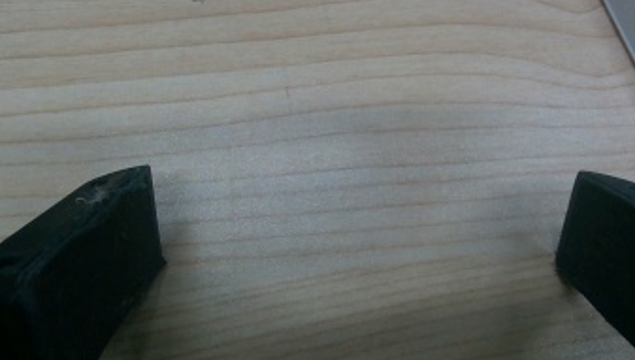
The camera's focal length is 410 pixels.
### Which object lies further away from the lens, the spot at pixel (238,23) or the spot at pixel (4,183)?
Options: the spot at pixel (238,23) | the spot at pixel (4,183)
the spot at pixel (238,23)

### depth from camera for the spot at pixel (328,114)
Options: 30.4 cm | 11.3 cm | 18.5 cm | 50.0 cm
11.3 cm

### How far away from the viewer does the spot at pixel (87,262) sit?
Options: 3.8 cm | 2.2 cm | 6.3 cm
6.3 cm

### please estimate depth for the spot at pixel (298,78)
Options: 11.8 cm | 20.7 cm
11.8 cm

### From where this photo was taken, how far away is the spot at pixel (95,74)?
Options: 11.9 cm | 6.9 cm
11.9 cm

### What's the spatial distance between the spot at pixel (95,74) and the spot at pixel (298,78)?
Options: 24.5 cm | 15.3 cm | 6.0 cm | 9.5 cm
6.0 cm

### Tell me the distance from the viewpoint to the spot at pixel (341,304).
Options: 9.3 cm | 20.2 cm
9.3 cm

